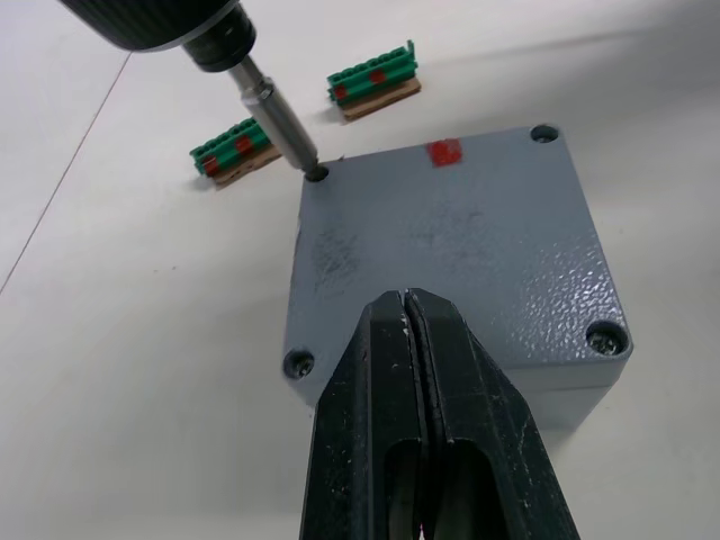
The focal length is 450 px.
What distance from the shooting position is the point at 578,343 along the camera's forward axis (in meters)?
0.092

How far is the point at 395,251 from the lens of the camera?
11.2 centimetres

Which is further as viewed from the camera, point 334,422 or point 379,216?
point 379,216

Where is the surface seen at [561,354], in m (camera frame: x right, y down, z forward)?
(0.042, 0.018, 0.092)

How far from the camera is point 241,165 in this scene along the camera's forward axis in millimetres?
209

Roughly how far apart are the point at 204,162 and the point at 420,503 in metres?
0.181

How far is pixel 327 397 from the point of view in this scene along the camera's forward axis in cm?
6.5

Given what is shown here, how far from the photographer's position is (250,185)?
0.671 feet

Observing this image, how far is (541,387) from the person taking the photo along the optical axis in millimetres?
101

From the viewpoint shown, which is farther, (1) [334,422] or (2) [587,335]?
(2) [587,335]

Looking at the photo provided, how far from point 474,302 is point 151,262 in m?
0.148

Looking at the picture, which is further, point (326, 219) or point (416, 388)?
point (326, 219)

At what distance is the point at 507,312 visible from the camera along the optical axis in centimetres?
9.9

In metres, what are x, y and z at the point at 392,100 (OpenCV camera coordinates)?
(0.014, -0.081, 0.212)

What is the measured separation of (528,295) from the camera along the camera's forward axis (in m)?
0.100

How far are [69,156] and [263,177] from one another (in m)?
0.132

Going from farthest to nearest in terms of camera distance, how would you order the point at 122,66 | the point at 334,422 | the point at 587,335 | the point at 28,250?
1. the point at 122,66
2. the point at 28,250
3. the point at 587,335
4. the point at 334,422

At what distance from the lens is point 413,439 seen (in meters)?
0.056

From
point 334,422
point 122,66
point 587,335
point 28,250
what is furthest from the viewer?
point 122,66

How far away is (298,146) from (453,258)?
0.157 ft

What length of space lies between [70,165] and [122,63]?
0.096 meters

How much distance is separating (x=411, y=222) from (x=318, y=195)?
29 mm

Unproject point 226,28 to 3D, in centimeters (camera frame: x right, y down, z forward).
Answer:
(-2.6, -4.6, 8.4)
